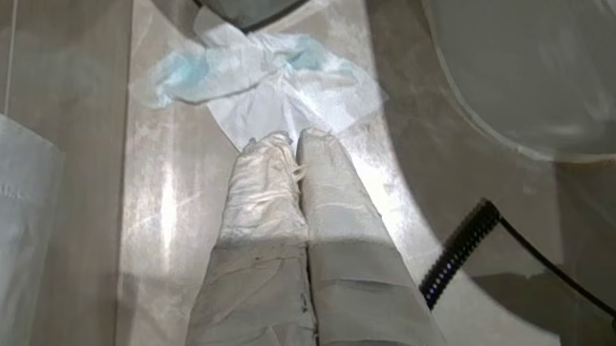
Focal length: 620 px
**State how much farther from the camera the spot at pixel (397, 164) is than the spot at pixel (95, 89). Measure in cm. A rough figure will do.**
11 centimeters

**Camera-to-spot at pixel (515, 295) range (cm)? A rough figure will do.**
67 centimeters

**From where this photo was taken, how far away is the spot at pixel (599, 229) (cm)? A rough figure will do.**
68 centimeters

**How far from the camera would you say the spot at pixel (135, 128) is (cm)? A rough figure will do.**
68 centimeters

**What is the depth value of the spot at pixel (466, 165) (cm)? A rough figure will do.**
69 centimeters

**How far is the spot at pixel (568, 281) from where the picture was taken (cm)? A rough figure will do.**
62 centimeters

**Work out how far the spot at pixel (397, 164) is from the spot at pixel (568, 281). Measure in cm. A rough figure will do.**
20 centimeters

